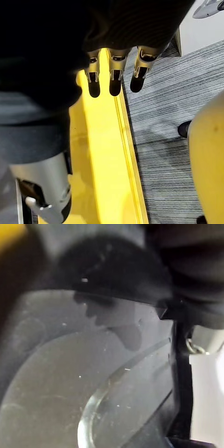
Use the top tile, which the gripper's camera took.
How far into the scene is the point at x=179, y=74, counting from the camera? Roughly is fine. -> 58 centimeters
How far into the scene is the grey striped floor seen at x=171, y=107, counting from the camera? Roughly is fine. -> 60 centimeters
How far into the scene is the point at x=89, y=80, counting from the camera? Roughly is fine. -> 15 centimeters
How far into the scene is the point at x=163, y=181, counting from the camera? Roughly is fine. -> 57 centimeters
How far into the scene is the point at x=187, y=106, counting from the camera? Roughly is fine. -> 56 centimeters
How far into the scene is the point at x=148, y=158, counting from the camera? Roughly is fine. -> 61 centimeters
